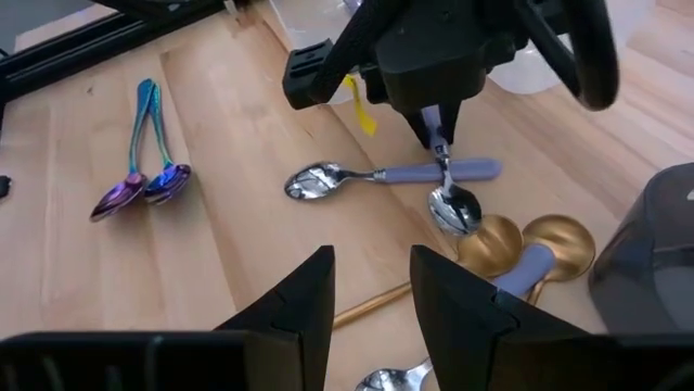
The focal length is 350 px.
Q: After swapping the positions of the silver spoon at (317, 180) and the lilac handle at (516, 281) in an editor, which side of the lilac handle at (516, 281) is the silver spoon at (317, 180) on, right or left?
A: right
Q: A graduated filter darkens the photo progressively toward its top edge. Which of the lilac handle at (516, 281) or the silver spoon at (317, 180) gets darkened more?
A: the silver spoon
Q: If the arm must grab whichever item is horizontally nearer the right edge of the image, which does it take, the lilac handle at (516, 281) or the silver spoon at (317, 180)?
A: the lilac handle
